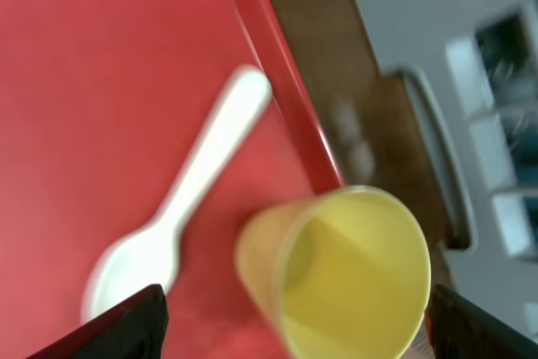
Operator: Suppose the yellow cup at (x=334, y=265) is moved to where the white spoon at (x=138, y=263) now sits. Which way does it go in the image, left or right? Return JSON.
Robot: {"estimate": "left"}
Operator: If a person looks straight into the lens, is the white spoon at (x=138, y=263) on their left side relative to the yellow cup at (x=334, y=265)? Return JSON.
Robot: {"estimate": "no"}
